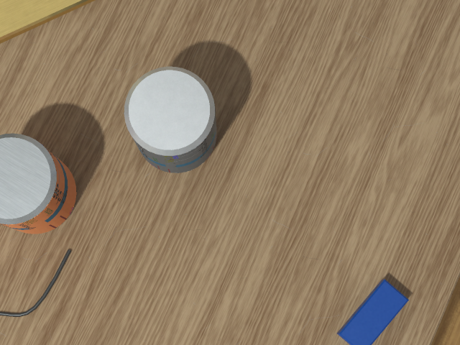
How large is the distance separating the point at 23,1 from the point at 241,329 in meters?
0.362

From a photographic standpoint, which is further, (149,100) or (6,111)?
(6,111)

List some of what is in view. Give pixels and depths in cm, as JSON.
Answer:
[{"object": "can", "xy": [172, 118], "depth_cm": 77.9}]

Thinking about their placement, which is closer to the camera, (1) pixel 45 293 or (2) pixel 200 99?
(2) pixel 200 99

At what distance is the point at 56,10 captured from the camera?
89.3 centimetres

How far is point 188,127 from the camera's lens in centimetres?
77.8

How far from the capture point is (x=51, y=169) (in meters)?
0.775

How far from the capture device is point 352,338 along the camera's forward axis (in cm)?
84.5

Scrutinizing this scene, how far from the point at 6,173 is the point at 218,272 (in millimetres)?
215

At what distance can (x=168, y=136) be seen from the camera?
2.550 feet

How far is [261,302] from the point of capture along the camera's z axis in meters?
0.868

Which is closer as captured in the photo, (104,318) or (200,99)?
(200,99)

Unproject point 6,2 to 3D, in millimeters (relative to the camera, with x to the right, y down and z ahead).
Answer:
(-207, -157, 894)

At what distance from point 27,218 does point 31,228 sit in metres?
0.056

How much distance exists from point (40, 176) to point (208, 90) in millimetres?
151

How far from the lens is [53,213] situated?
2.663 feet

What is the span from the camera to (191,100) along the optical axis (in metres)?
0.781

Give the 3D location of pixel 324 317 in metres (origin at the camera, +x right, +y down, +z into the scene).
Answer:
(0.085, 0.130, 0.866)
